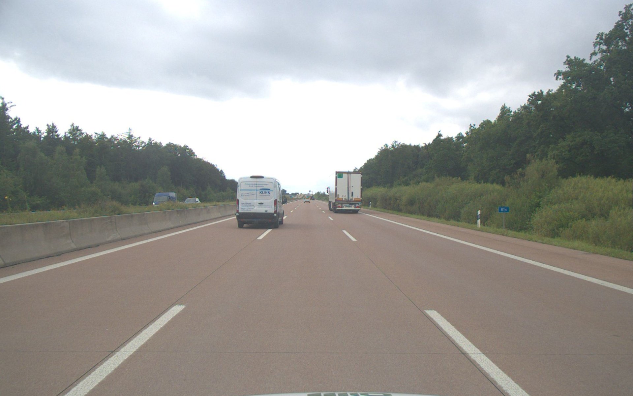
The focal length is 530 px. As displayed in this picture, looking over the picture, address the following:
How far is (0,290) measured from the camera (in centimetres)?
852

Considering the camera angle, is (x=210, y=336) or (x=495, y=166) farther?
(x=495, y=166)

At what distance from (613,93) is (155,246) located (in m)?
48.4

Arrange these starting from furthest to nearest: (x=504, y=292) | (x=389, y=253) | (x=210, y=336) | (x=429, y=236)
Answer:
1. (x=429, y=236)
2. (x=389, y=253)
3. (x=504, y=292)
4. (x=210, y=336)

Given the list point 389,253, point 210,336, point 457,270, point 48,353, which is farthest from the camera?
point 389,253

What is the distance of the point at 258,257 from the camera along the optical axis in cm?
1350

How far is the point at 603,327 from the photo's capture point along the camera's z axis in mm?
6446

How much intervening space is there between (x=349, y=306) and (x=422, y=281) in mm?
2878

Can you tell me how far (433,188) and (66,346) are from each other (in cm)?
5581

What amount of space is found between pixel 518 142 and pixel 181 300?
74364mm

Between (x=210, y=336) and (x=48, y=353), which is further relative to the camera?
(x=210, y=336)

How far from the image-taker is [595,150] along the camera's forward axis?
51.2 m

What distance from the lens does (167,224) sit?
2419 centimetres

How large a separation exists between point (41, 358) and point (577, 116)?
60.5 metres

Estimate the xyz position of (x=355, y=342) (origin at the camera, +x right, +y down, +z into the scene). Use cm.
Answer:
(36, 150, 568)

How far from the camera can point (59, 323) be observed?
6.34 meters

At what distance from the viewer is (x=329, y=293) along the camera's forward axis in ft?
27.8

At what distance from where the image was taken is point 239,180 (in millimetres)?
23421

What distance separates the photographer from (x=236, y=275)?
10249 mm

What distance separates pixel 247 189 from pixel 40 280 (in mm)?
14051

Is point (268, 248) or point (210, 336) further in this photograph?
point (268, 248)

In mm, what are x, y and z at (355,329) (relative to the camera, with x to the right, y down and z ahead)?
(390, 1494, 6180)

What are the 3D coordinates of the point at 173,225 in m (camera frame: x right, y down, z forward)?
(-6.97, 1.40, 25.08)
